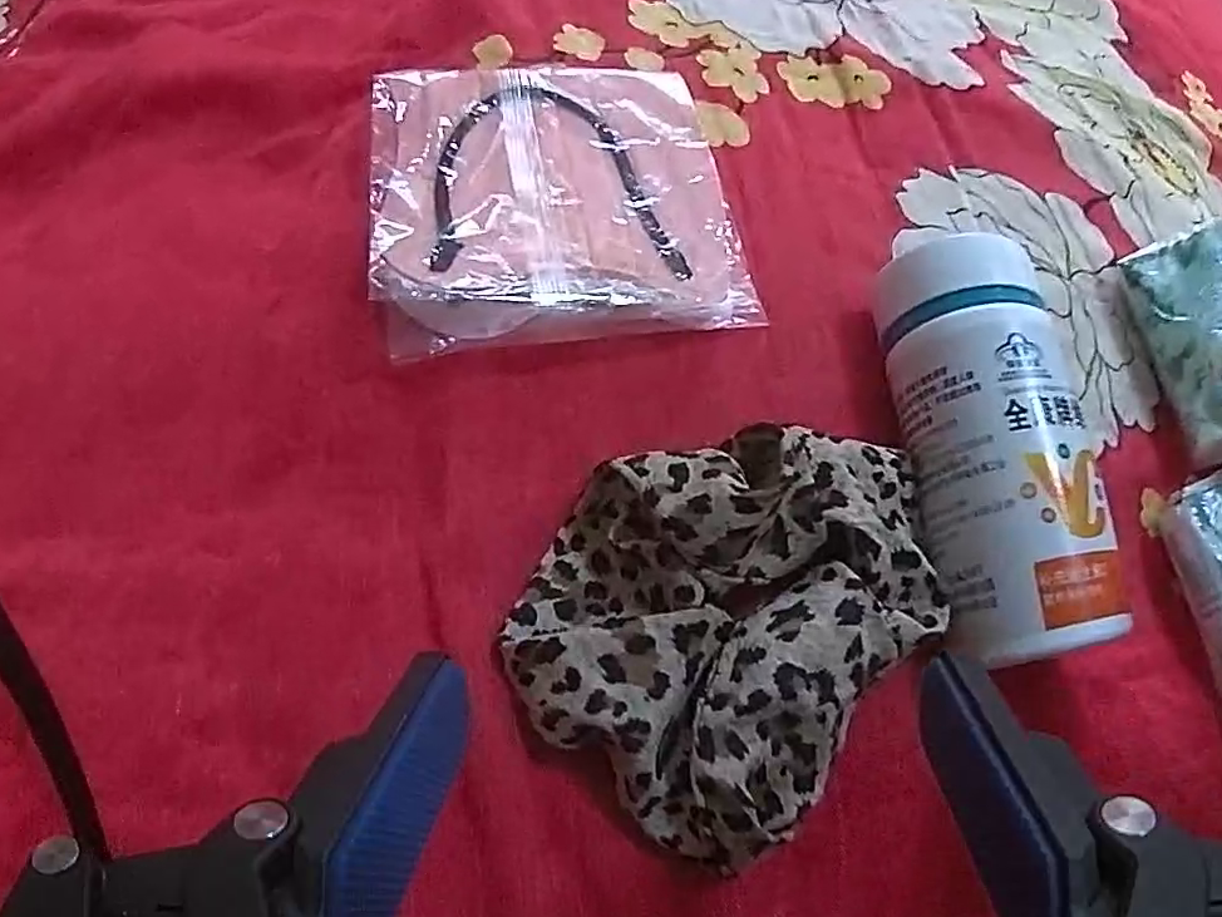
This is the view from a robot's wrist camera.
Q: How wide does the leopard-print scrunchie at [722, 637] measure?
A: The width of the leopard-print scrunchie at [722, 637] is 7.6 centimetres.
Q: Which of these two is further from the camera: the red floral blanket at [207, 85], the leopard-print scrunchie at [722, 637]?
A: Between the red floral blanket at [207, 85] and the leopard-print scrunchie at [722, 637], the more distant from the lens is the red floral blanket.
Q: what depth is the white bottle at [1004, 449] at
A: Along the camera's viewing axis, the white bottle at [1004, 449] is 16.9 centimetres out.
